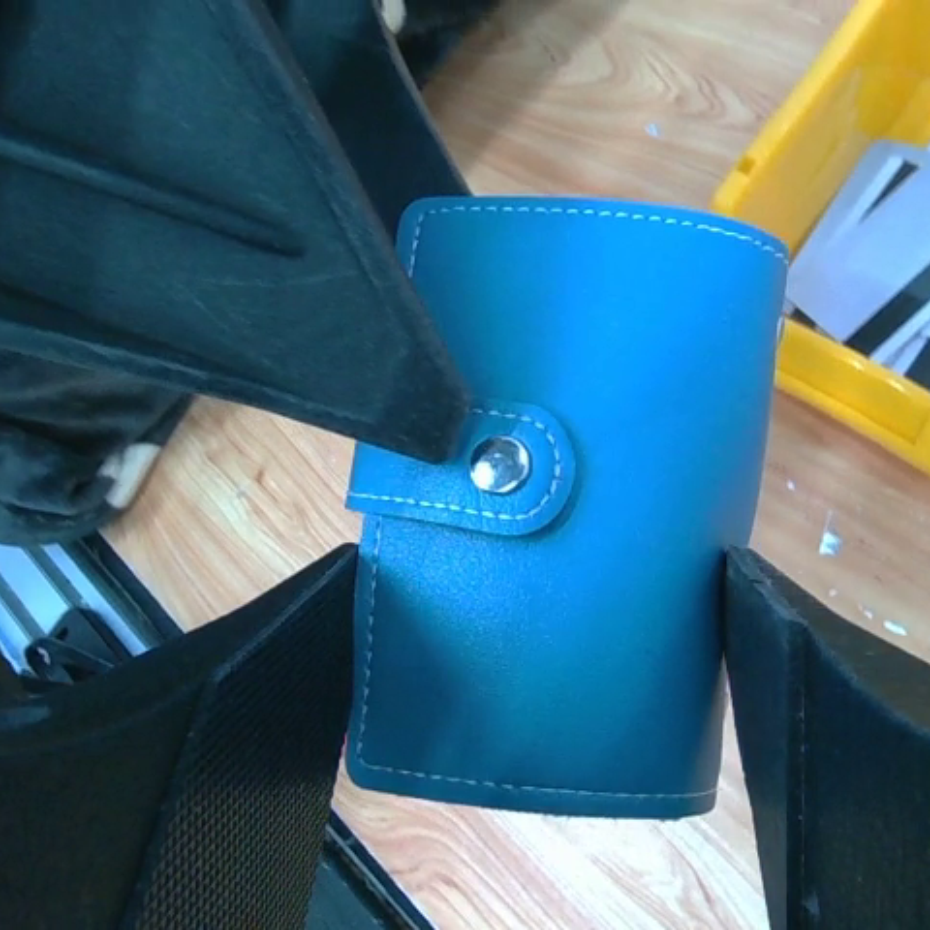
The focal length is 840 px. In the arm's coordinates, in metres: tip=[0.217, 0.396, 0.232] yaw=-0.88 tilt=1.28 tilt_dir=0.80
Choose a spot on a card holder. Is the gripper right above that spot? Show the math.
Card holder: pixel (537, 688)
Going straight down, the gripper lands at: (546, 569)
Error right in the picture ~ 0.005 m
Error up in the picture ~ -0.022 m
Picture right, in the arm's axes = (cos(yaw), sin(yaw)) = (cos(-0.88), sin(-0.88)) = (0.637, -0.771)
Picture up, in the arm's axes = (-sin(yaw), cos(yaw)) = (0.771, 0.637)
Move = error right * picture right + error up * picture up = 0.005 * (0.637, -0.771) + (-0.022) * (0.771, 0.637) = (-0.014, -0.018) m
Target = tip + move = (0.217, 0.396) + (-0.014, -0.018) = (0.203, 0.378) m
Distance to move = sqrt((-0.014)**2 + (-0.018)**2) = 0.023 m
Lined up (within 0.02 m)? 0.023 >= 0.02, so no
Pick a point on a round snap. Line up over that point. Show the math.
Round snap: pixel (498, 469)
Going straight down, the gripper lands at: (546, 569)
Error right in the picture ~ 0.003 m
Error up in the picture ~ 0.009 m
Picture right, in the arm's axes = (cos(yaw), sin(yaw)) = (cos(-0.88), sin(-0.88)) = (0.637, -0.771)
Picture up, in the arm's axes = (-sin(yaw), cos(yaw)) = (0.771, 0.637)
Move = error right * picture right + error up * picture up = 0.003 * (0.637, -0.771) + 0.009 * (0.771, 0.637) = (0.009, 0.003) m
Target = tip + move = (0.217, 0.396) + (0.009, 0.003) = (0.226, 0.399) m
Distance to move = sqrt(0.009**2 + 0.003**2) = 0.009 m
Lined up before the move (within 0.02 m)? 0.009 < 0.02, so yes
